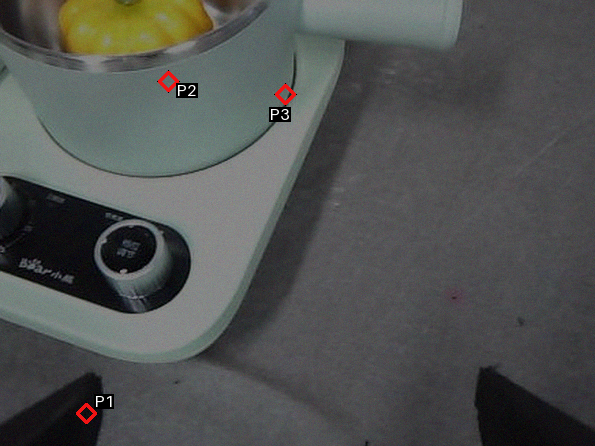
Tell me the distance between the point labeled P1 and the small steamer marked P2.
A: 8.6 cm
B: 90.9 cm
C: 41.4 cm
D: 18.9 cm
D: 18.9 cm
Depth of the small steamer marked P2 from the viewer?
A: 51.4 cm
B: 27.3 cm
B: 27.3 cm
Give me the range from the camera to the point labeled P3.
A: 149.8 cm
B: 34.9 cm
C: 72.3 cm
B: 34.9 cm
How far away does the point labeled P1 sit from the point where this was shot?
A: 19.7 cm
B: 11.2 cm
B: 11.2 cm
